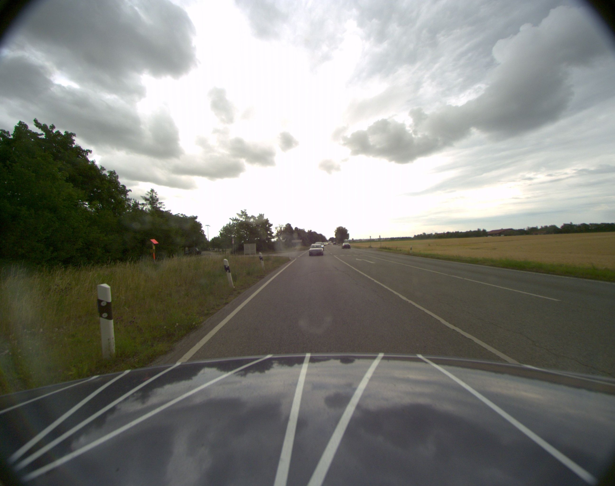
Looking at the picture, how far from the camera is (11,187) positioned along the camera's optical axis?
11.2 m

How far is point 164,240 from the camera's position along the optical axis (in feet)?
63.7

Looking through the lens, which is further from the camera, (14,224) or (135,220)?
(135,220)

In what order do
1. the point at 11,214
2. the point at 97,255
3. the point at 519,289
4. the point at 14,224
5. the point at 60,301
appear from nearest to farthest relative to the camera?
the point at 60,301 → the point at 519,289 → the point at 11,214 → the point at 14,224 → the point at 97,255

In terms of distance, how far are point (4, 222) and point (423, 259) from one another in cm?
2432

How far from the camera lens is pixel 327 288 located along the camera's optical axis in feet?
25.3

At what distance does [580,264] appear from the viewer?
1222cm

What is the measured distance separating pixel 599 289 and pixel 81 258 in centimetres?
2311

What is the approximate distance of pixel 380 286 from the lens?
26.1 ft

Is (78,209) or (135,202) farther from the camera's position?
(135,202)

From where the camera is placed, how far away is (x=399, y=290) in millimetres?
7233

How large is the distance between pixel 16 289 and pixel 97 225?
8.37 m

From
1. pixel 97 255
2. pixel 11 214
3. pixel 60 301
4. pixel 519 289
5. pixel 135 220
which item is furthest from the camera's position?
pixel 135 220

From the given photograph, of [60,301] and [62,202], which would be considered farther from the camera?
[62,202]

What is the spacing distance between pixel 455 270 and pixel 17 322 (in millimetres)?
15618

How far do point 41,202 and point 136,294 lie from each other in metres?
7.87

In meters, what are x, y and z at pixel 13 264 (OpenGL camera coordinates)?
(-13.30, -0.83, -9.72)

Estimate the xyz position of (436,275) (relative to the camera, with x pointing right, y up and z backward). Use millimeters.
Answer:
(5998, -1416, -10097)

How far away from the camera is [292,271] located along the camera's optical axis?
12.8m

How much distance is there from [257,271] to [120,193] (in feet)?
65.3

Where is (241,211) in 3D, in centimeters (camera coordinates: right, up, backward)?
(-1474, 753, -4764)

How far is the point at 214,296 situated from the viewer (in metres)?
6.86

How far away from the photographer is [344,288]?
764cm
